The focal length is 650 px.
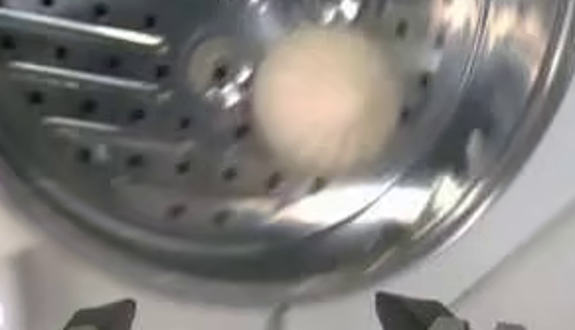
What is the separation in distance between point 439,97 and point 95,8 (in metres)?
0.18

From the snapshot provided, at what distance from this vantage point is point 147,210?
317 mm

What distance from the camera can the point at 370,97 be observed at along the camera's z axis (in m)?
0.31

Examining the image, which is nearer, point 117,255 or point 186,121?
point 117,255

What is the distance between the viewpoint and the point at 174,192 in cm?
32.5

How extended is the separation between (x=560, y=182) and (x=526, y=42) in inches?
11.72

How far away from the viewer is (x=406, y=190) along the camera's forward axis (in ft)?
1.08

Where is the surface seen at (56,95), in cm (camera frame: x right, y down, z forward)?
(-11.1, -3.3, 30.6)

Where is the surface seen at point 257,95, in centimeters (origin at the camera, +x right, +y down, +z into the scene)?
(-1.5, -3.4, 32.4)

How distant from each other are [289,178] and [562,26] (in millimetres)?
146

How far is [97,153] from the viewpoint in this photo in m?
0.31

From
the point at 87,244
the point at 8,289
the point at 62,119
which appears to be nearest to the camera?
the point at 87,244

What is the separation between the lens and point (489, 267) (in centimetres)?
56.8

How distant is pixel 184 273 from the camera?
0.880 ft

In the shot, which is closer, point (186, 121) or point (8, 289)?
point (186, 121)

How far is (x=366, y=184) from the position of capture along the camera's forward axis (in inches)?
13.25

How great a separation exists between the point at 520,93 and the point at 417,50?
0.06m

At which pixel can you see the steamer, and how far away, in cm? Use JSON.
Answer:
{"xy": [238, 34], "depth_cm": 32.6}
